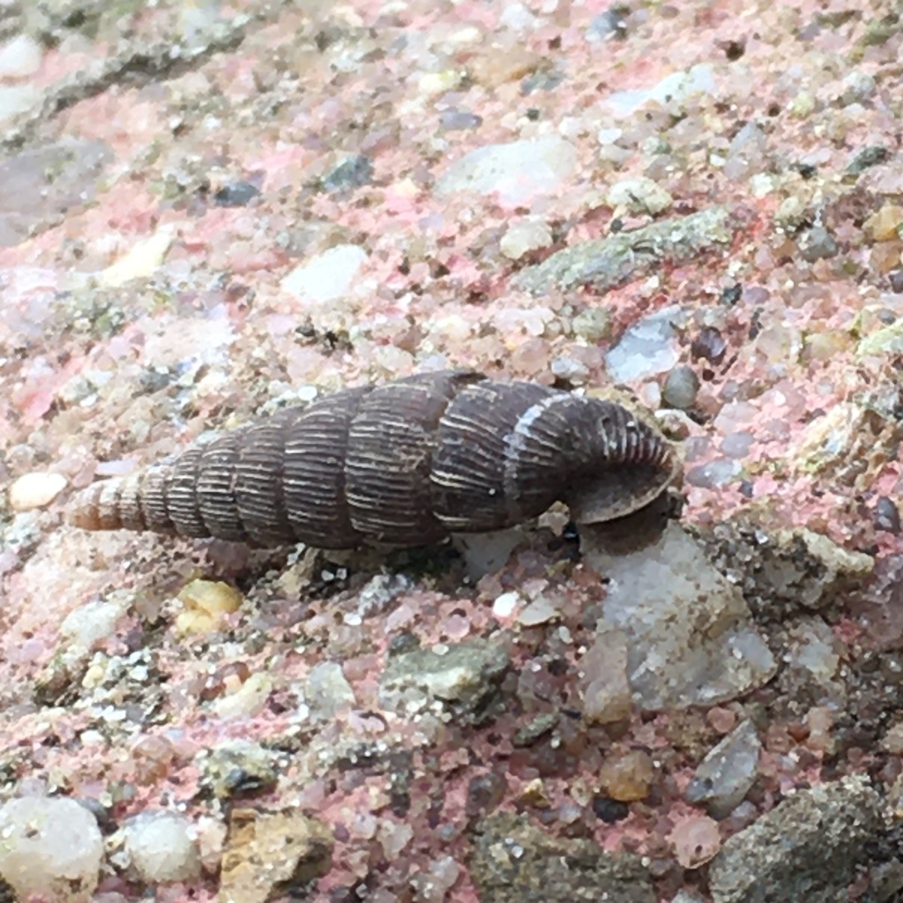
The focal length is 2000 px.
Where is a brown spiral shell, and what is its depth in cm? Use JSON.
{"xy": [399, 469], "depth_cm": 3.9}
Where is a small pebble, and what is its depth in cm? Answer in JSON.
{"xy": [161, 848], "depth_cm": 3.7}
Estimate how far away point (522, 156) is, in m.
0.051
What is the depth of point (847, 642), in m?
0.038
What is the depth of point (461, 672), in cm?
3.8
